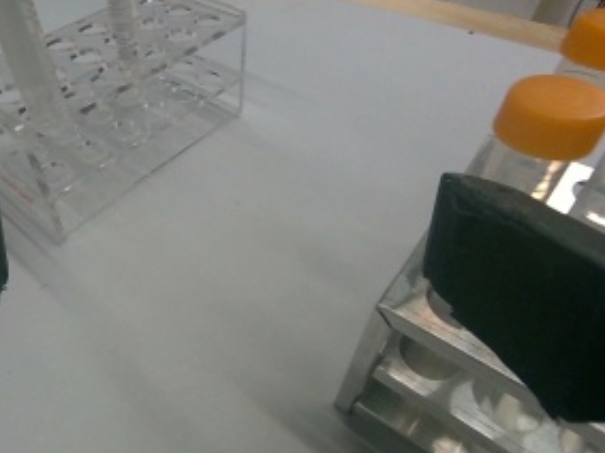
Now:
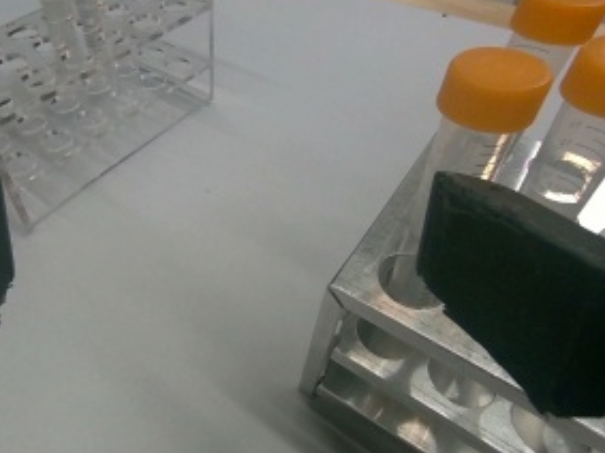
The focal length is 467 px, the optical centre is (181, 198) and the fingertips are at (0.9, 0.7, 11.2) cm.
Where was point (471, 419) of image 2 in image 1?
[516, 442]
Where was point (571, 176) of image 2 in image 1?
out of view
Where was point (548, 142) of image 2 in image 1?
[600, 168]
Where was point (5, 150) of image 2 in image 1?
[41, 160]
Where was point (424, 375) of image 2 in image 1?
[468, 395]
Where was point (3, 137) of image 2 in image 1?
[38, 147]
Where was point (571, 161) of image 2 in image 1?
out of view
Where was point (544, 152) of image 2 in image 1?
[595, 178]
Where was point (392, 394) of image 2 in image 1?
[432, 412]
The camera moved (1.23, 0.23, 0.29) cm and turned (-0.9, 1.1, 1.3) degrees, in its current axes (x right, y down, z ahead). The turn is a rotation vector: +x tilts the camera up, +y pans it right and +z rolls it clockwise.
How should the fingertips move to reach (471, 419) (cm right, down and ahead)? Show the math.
Match in image 1: (516, 442)
Lens distortion: small
Without the rotation = (516, 442) rotated by (0.9, -1.1, -1.3) degrees = (505, 422)
Disparity in x = 505 - 471 = 34 px
Pixels from centre = 505 - 181 = 324 px
Depth = (focal length * move right - pixels from centre * move ahead) / disparity = (467 * 1.23 - 324 * 0.29) / 34 = (574.41 - 93.96) / 34 = 480.45 / 34 = 14.1 cm
Right of the camera ≈ 8.9 cm
Down from the camera ≈ 6.8 cm
Offset = (right, down, depth) - fingertips = (8.9, 6.8, 14.1) - (0.9, 0.7, 11.2) = (8.0, 6.1, 2.9) cm
Is that point where the fingertips would close? no
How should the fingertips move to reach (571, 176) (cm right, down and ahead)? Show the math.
Match in image 1: out of view, so can't triangulate
Estimated depth ≈ 12.3 cm
Right of the camera = (x - centre x) * depth / focal length = (571 - 181) * 12.3 / 467 = 10.3 cm
Down from the camera = (y - centre y) * depth / focal length = (176 - 198) * 12.3 / 467 = -0.6 cm
Offset = (right, down, depth) - fingertips = (10.3, -0.6, 12.3) - (0.9, 0.7, 11.2) = (9.4, -1.3, 1.1) cm
Is that point where the fingertips would close? no
